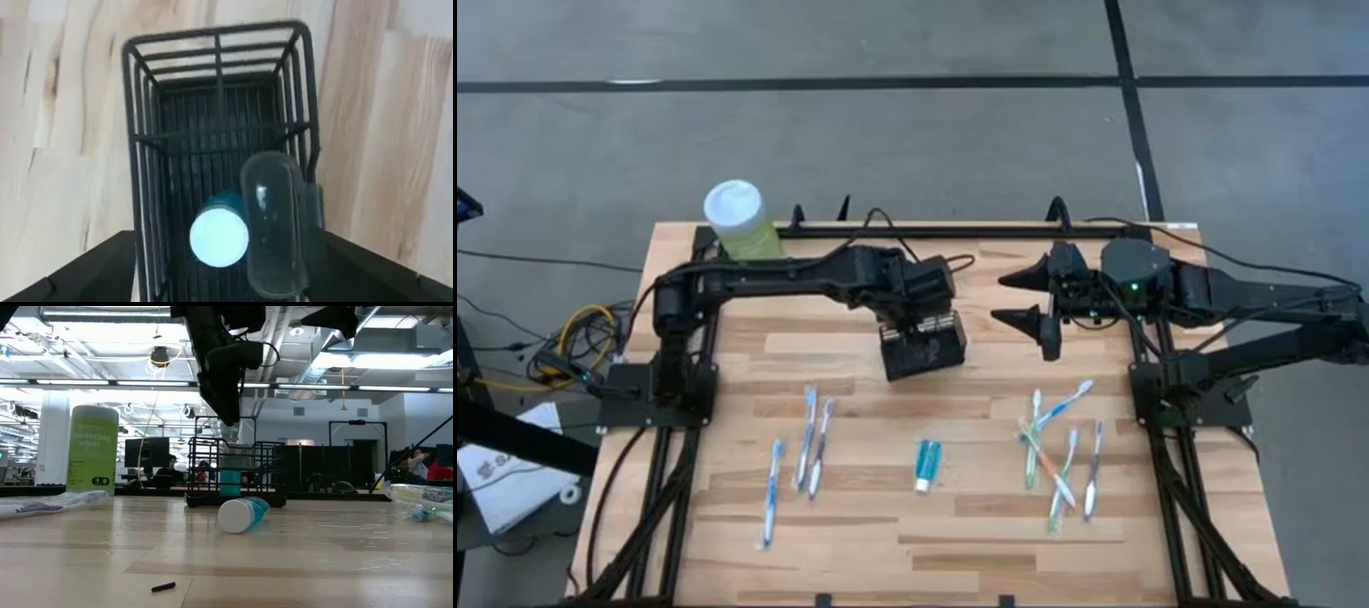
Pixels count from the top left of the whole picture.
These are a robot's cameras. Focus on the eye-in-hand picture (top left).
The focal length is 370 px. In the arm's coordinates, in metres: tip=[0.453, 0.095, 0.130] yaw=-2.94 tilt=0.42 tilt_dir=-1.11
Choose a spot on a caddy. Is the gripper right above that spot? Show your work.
Caddy: at (218, 185)
Where the gripper would land: (227, 231)
Gap right in the picture ~ -0.008 m
Gap up in the picture ~ 0.021 m
Picture right, in the arm's axes = (cos(yaw), sin(yaw)) = (cos(-2.94), sin(-2.94)) = (-0.980, -0.200)
Picture up, in the arm's axes = (-sin(yaw), cos(yaw)) = (0.200, -0.980)
Move = gap right * picture right + gap up * picture up = -0.008 * (-0.980, -0.200) + 0.021 * (0.200, -0.980) = (0.012, -0.019) m
Target = tip + move = (0.453, 0.095) + (0.012, -0.019) = (0.465, 0.076) m
Distance to move = sqrt(0.012**2 + (-0.019)**2) = 0.022 m
Lined up (within 0.02 m)? 0.022 >= 0.02, so no
